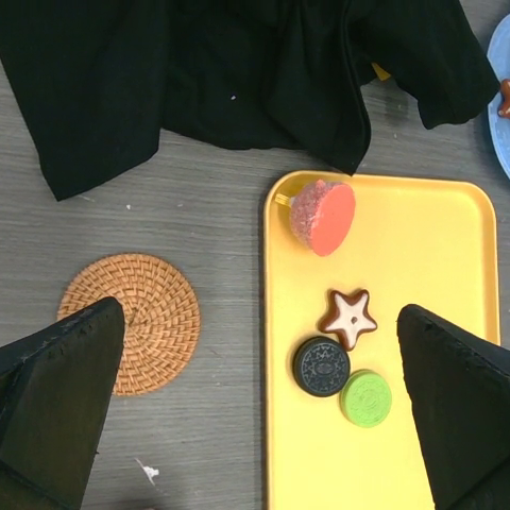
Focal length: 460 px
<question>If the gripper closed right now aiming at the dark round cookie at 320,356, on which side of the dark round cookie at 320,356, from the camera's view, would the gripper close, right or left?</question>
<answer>Left.</answer>
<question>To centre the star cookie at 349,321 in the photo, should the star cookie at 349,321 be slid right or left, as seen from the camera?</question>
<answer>Left.</answer>
